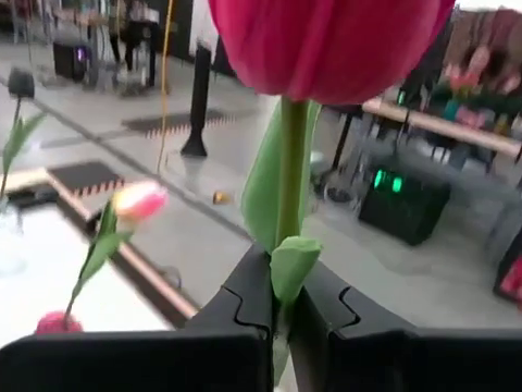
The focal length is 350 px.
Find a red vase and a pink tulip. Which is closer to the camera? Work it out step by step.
Red vase: pixel (49, 322), depth ≈ 37.2 cm
Pink tulip: pixel (325, 50), depth ≈ 6.8 cm
Depths: 6.8 < 37.2
Answer: pink tulip
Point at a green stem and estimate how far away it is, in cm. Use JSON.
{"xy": [294, 109], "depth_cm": 7.8}
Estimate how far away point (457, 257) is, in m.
2.52
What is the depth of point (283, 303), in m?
0.08
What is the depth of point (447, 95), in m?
2.60
